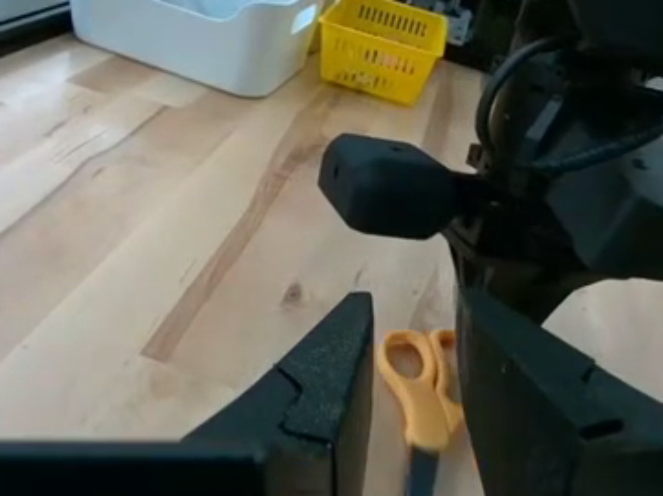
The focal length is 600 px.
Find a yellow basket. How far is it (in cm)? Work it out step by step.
Position in the image: (361, 46)
Edges: (323, 29), (433, 63)
Apparent size = √((433 - 323)² + (63 - 29)²) = 115 px
Real size ≈ 10.1 cm
Depth = focal length · real size / apparent size = 600 · 10.1 / 115 = 52.7 cm
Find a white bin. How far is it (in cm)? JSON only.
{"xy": [178, 28], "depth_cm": 45.9}
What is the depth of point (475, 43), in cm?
69.8
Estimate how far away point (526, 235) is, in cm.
24.7
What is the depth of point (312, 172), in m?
0.411
